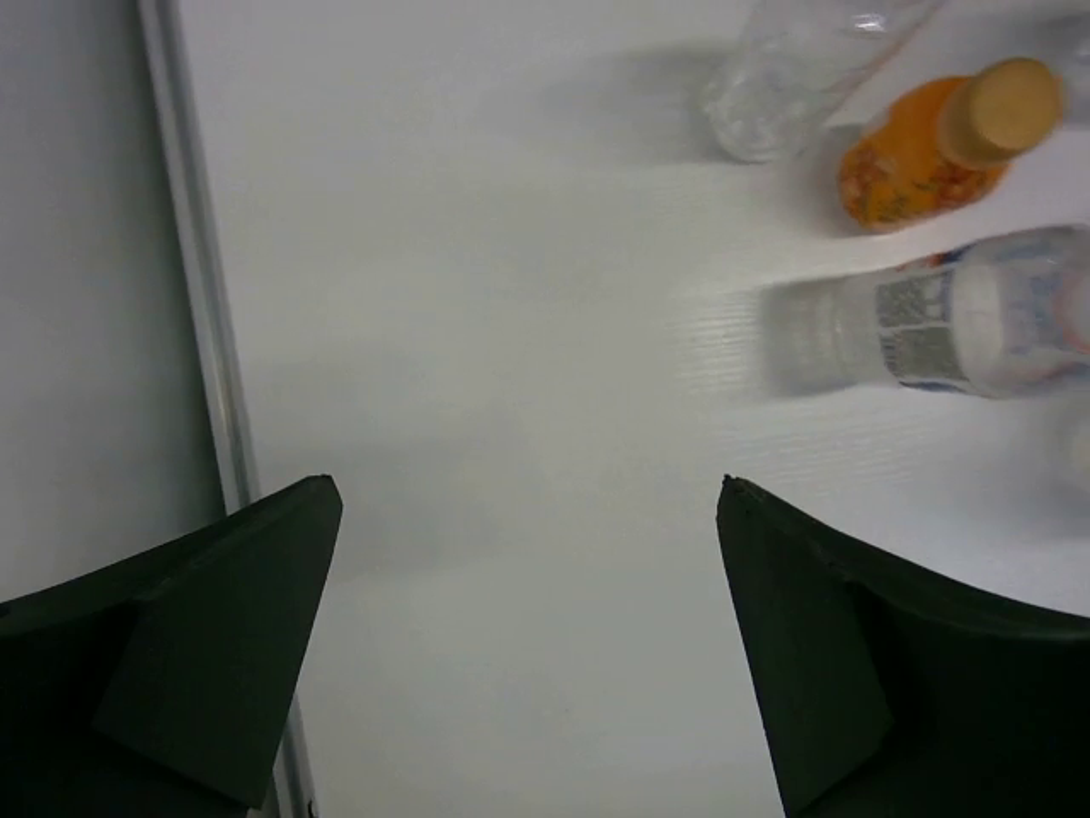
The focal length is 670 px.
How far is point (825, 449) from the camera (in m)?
0.40
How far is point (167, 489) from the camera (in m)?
0.47
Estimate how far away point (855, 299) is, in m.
0.36
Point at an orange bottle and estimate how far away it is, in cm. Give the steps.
Position in the image: (944, 145)
Opposite edges: (929, 82), (971, 201)
Apparent span = √((971 - 929)² + (201 - 82)²) = 126 px
True span ≈ 5.9 cm
Distance = focal length × true span / apparent span = 670 × 5.9 / 126 = 31.4 cm
